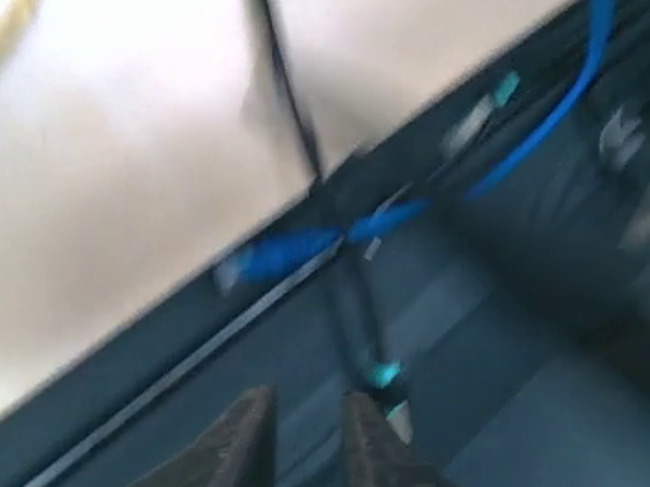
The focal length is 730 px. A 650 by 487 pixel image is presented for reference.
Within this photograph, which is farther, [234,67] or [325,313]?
[325,313]

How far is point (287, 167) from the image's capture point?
11.98 inches

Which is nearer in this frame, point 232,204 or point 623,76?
point 232,204

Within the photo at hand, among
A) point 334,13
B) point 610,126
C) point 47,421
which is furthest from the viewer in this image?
point 610,126

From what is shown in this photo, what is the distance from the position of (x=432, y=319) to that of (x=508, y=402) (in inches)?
2.72

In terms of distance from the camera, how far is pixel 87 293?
26.5cm

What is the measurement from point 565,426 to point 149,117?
27.3 centimetres

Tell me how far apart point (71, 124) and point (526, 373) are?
0.823 ft

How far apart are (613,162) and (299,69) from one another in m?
0.198

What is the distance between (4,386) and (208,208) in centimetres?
9.9

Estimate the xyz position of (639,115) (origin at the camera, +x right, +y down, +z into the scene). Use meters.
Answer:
(0.177, -0.071, 0.411)

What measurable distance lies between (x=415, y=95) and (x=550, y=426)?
0.629ft

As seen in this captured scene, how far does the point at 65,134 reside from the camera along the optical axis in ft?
0.853

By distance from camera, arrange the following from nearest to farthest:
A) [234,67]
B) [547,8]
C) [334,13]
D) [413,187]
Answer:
[234,67], [334,13], [413,187], [547,8]

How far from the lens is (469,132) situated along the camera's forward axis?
1.154ft

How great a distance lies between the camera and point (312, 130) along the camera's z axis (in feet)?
1.014

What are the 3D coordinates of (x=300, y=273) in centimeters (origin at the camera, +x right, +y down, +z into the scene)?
(-1.0, 1.3, 30.9)

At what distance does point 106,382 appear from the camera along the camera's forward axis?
270 mm

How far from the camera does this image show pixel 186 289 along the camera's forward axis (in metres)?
0.285

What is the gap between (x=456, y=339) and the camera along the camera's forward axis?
34.9 cm

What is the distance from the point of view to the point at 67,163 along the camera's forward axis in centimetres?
26.0

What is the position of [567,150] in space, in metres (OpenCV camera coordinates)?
(0.127, -0.048, 0.385)

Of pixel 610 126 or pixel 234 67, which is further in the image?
pixel 610 126
